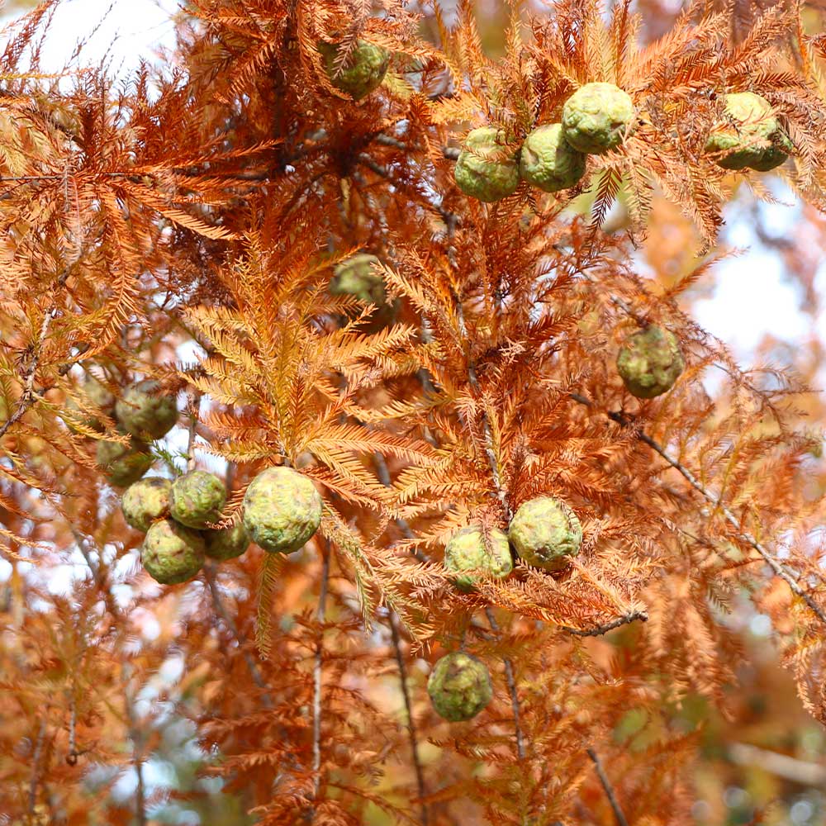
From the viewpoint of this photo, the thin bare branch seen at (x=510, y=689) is 20.5 inches away.
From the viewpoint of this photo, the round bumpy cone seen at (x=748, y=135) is 17.9 inches away.
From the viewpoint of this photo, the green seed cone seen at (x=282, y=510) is 16.8 inches away.
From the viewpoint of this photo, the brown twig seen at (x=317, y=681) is 23.2 inches away.
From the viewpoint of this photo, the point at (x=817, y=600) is 19.4 inches away.
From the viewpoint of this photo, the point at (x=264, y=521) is 16.8 inches away.
